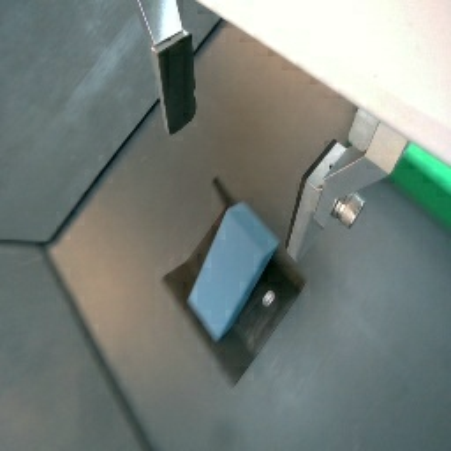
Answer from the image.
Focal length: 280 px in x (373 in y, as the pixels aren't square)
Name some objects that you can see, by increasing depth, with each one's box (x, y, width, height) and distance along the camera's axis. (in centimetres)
- blue block: [189, 203, 89, 137], 25.7 cm
- green plastic object: [389, 143, 62, 86], 27.8 cm
- black square tray: [164, 180, 141, 204], 30.2 cm

